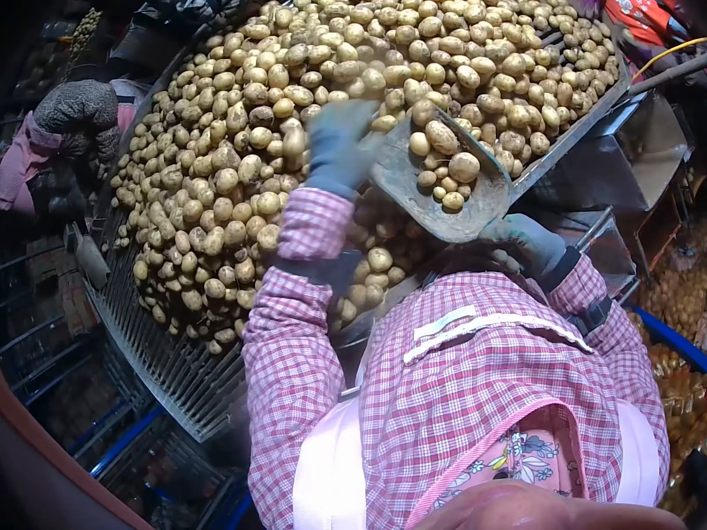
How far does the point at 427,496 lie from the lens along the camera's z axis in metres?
0.116

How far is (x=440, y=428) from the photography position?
15.2 centimetres

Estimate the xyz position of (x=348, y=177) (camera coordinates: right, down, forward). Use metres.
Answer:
(-0.007, -0.114, 0.341)

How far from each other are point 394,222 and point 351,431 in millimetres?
404

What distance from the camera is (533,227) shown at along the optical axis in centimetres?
33.8

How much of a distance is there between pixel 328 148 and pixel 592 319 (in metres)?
0.448

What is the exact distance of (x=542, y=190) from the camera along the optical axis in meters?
1.047

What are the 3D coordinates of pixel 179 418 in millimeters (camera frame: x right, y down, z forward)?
(-818, 687, 913)

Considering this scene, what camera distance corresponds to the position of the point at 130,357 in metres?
0.895

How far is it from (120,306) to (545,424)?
1.373 metres

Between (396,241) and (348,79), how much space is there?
356mm

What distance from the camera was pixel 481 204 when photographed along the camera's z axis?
1.411 ft

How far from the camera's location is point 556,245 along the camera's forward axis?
31.5 cm

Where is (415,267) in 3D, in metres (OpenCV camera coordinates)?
(0.121, 0.005, 0.526)

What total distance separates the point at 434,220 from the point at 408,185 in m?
0.078

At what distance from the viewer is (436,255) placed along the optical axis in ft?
1.675

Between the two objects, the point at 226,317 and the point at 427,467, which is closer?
the point at 427,467

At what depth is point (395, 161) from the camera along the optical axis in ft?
1.512

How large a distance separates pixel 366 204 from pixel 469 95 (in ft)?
1.102
